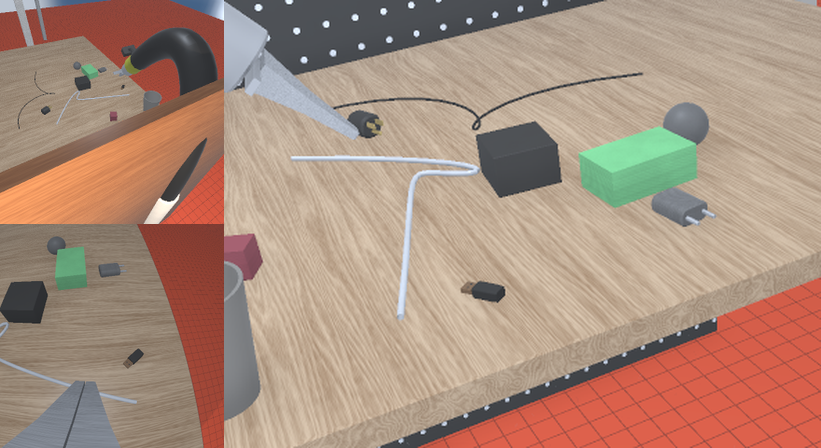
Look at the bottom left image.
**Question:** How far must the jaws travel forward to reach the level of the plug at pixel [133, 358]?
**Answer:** 0.146 m

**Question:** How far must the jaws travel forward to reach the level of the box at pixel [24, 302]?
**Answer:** 0.166 m

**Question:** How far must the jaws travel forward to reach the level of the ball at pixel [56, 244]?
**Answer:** 0.294 m

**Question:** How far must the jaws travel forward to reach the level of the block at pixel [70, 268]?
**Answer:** 0.236 m

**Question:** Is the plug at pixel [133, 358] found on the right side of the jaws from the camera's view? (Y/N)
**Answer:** Y

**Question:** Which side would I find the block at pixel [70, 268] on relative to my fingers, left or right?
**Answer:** left

